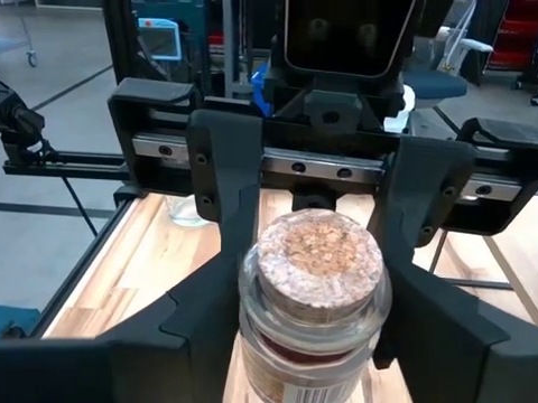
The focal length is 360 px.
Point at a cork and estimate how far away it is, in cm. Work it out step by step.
Location: (321, 260)
Edges: (258, 266), (382, 266)
Size in the image = 382 - 258 = 124 px
True size ≈ 2.9 cm
Depth = focal length × true size / size in the image = 360 × 2.9 / 124 = 8.4 cm
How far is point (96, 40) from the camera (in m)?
5.05
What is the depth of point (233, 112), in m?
0.15
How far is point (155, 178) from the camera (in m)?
0.18
